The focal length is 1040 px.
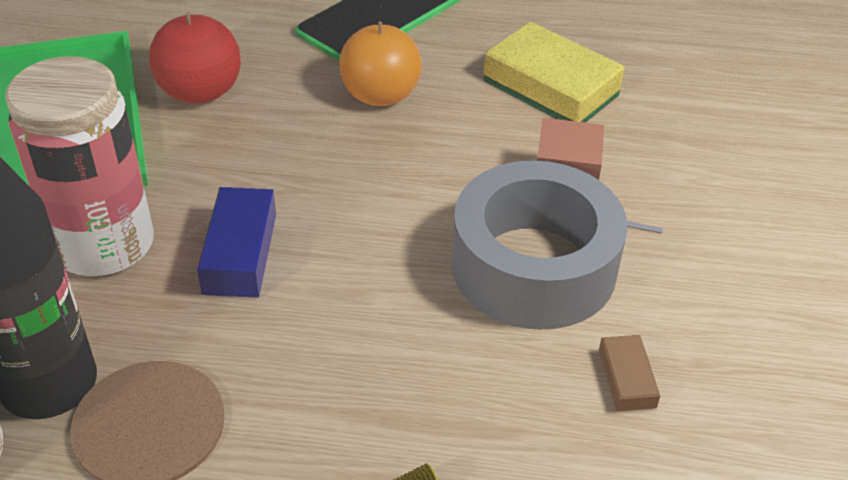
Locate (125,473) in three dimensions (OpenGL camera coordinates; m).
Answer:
(-0.172, -0.135, -0.601)

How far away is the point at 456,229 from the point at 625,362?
0.14m

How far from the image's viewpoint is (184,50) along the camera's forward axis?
0.81m

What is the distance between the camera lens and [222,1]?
37.87 inches

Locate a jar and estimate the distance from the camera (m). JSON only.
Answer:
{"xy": [81, 162], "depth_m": 0.639}

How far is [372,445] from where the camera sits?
62.3cm

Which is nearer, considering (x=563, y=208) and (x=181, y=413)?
(x=181, y=413)

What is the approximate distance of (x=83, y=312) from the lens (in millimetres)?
692

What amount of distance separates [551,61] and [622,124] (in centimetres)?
7.8

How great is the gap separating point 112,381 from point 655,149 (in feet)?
1.46

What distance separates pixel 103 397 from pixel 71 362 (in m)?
0.04

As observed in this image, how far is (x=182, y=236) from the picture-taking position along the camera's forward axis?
74.5 cm

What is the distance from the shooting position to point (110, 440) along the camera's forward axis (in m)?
0.62

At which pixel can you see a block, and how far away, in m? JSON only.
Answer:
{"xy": [237, 242], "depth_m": 0.702}

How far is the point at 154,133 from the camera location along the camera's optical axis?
82.5 cm

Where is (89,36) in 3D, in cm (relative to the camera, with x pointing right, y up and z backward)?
(-28.8, 17.5, -89.6)

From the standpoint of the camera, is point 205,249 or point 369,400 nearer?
point 369,400

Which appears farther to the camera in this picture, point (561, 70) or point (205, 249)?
point (561, 70)

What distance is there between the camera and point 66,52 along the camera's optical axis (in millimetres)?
895
